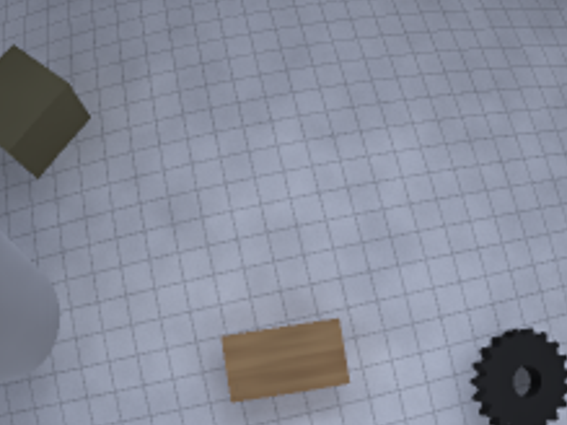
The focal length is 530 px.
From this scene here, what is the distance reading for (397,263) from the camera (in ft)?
0.769

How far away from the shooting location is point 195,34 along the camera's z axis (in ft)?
0.882

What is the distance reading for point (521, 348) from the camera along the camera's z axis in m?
0.213

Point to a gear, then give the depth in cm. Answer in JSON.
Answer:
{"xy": [537, 392], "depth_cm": 20.7}

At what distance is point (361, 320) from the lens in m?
0.226

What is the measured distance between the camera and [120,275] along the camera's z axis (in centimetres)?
23.0

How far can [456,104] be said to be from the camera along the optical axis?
10.25 inches

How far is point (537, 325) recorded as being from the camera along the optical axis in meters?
0.227

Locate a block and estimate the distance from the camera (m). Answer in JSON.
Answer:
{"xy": [286, 361], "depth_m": 0.206}

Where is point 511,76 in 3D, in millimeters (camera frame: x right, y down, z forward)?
(122, -78, 268)

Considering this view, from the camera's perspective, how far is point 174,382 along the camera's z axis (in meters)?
0.216
